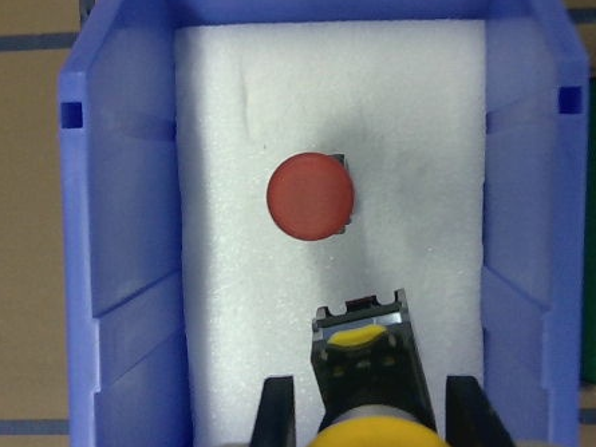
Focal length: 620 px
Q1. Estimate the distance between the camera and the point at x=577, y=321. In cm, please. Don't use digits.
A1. twenty-three centimetres

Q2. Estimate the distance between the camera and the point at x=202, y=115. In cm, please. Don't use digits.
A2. thirty-five centimetres

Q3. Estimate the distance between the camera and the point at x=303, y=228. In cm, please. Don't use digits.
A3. twenty-seven centimetres

